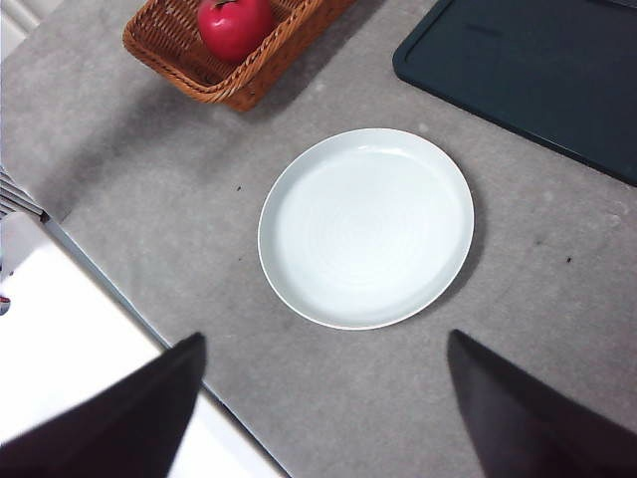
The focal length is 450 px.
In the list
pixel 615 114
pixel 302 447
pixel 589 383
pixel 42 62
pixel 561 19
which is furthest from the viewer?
pixel 42 62

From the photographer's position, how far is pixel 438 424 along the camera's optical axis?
322 millimetres

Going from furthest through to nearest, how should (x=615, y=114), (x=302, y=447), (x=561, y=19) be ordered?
(x=561, y=19) > (x=615, y=114) > (x=302, y=447)

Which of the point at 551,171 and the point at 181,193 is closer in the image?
the point at 551,171

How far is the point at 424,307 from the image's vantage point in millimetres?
340

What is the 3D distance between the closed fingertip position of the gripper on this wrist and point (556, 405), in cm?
5.8

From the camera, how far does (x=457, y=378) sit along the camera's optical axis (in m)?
0.11

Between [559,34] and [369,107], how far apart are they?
0.18 metres

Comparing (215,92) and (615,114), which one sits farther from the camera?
(215,92)

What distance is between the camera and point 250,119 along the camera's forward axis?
1.590 ft

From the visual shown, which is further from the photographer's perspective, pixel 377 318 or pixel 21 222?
pixel 21 222

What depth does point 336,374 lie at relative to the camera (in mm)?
355

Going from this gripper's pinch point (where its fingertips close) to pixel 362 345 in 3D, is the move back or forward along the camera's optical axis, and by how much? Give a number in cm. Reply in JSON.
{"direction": "forward", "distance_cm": 23.5}

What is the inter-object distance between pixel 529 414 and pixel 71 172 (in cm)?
57.3

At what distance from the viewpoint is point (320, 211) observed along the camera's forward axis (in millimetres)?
410

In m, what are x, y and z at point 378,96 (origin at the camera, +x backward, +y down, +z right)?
(-0.447, -0.141, 0.052)

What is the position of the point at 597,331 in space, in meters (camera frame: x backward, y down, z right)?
(-0.315, 0.065, 0.189)

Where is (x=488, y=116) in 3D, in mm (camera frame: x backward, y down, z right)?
(-395, -107, 142)

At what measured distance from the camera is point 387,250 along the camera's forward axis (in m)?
0.38

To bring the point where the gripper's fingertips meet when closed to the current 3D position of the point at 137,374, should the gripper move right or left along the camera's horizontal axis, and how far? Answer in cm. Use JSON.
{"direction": "left", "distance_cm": 4.1}

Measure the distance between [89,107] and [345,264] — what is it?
412 millimetres

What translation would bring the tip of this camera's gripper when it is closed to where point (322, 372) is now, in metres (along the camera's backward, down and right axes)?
(-0.236, 0.079, -0.004)

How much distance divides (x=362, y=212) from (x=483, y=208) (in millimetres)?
101

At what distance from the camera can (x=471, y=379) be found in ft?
0.34

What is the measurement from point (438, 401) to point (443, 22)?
1.182 feet

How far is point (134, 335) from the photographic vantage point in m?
0.42

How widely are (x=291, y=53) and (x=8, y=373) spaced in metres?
0.43
